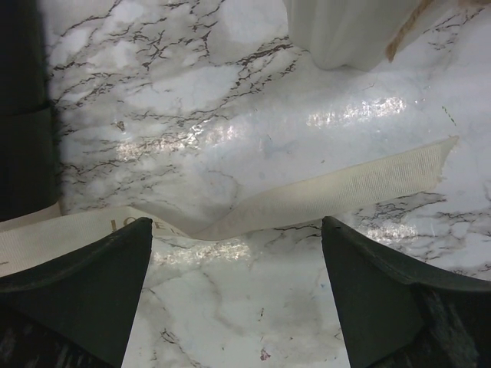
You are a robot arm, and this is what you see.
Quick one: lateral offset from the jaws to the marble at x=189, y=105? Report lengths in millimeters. 30 mm to the left
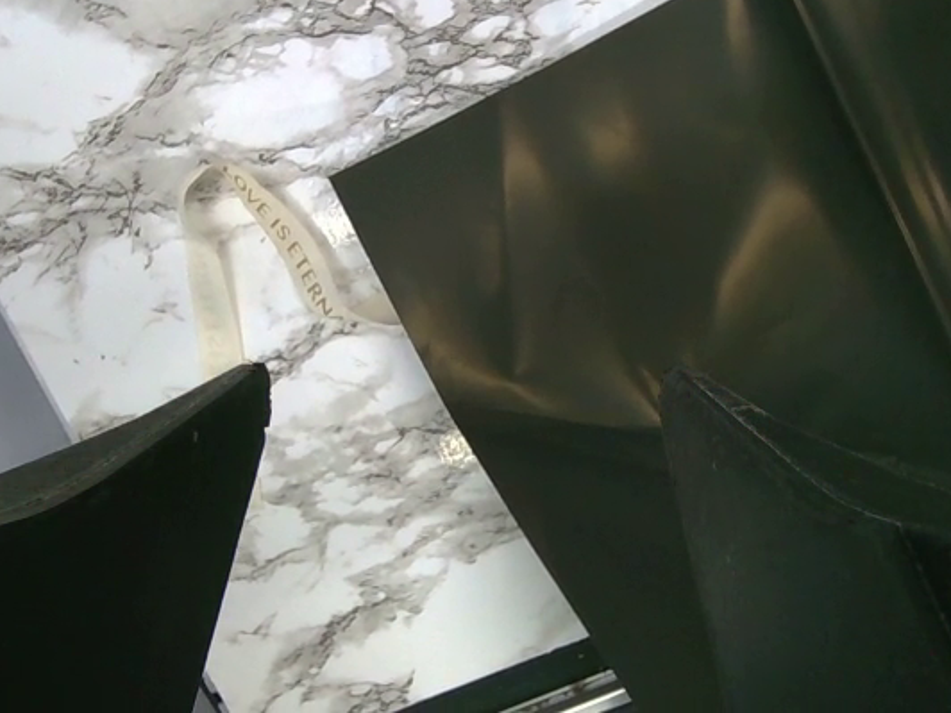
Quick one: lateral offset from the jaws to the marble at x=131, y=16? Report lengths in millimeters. 185 mm to the left
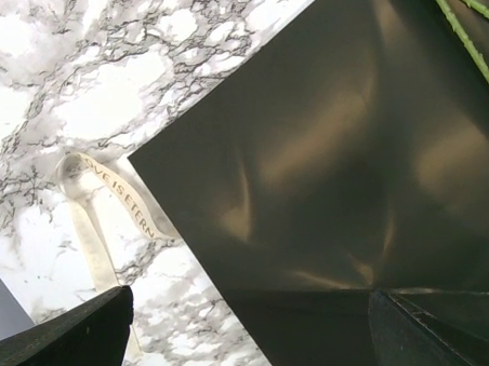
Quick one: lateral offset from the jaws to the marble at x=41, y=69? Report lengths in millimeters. 185 mm to the left
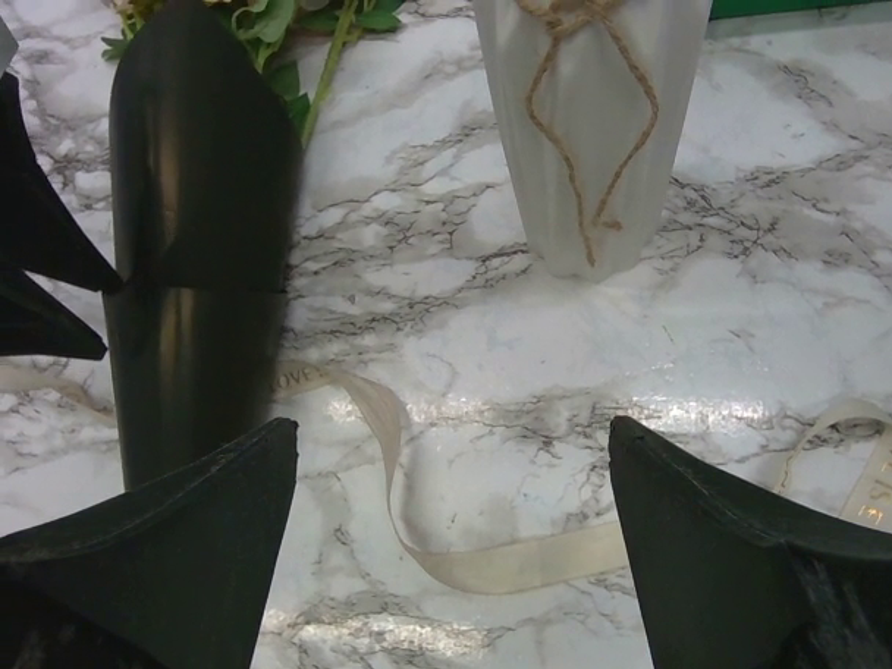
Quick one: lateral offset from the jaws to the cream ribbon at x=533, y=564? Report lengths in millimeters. 41 mm to the right
